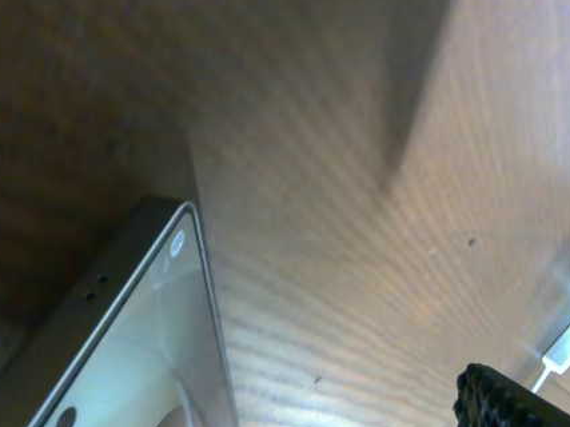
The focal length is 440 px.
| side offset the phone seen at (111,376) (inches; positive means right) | -1.3 |
